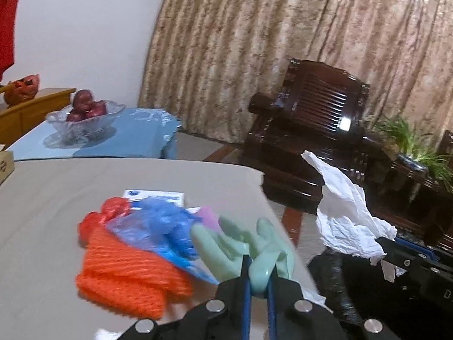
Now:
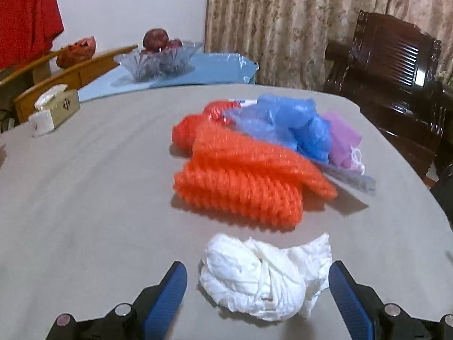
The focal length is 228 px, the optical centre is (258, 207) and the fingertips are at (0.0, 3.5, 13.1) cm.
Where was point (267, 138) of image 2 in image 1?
[141, 245]
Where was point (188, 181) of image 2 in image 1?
[83, 285]
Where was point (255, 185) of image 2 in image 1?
[125, 292]
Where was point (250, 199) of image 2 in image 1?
[122, 302]
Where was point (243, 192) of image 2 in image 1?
[117, 297]
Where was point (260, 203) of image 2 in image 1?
[129, 305]
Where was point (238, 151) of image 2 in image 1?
[112, 268]
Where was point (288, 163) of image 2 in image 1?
[149, 275]
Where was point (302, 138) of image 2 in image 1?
[173, 238]
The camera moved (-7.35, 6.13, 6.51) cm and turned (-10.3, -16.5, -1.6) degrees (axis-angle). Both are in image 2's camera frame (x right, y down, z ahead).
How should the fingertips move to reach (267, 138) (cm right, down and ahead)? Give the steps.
In image 1: (141, 245)
Lens distortion: too large to triangulate
Depth ~ 21.1 cm
Right of the camera ~ 0.9 cm
Down from the camera ~ -6.6 cm
Offset = (right, down, depth) - fingertips = (0.9, -6.6, 21.1) - (0.0, 3.5, 13.1) = (0.9, -10.1, 8.0) cm
Is that point where the fingertips would close? no
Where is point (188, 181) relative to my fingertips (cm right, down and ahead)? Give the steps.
In image 1: (83, 285)
Lens distortion: too large to triangulate
Depth ~ 17.0 cm
Right of the camera ~ -5.4 cm
Down from the camera ~ -2.0 cm
Offset = (right, down, depth) - fingertips = (-5.4, -2.0, 17.0) - (0.0, 3.5, 13.1) = (-5.4, -5.5, 3.9) cm
Is that point where the fingertips would close? no
